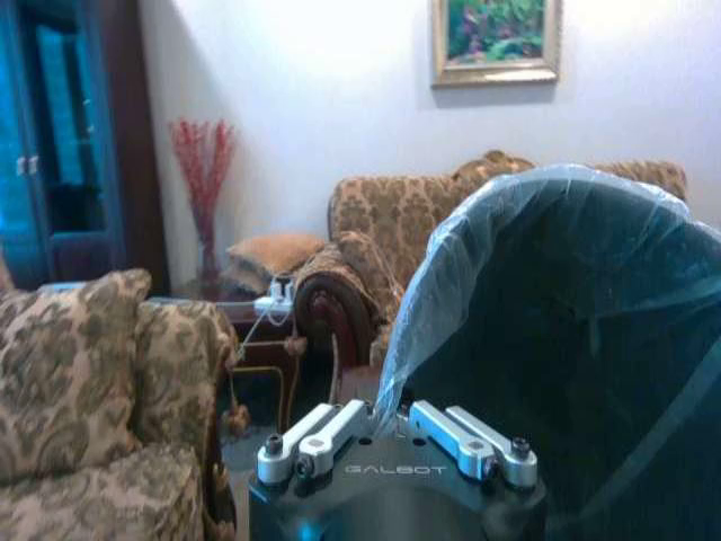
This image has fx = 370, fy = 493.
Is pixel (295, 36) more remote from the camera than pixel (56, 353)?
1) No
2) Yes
2) Yes

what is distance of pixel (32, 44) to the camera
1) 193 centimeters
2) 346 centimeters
1) 193 centimeters

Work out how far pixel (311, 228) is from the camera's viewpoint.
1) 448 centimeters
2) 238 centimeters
2) 238 centimeters

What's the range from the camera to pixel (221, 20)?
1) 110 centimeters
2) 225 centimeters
2) 225 centimeters

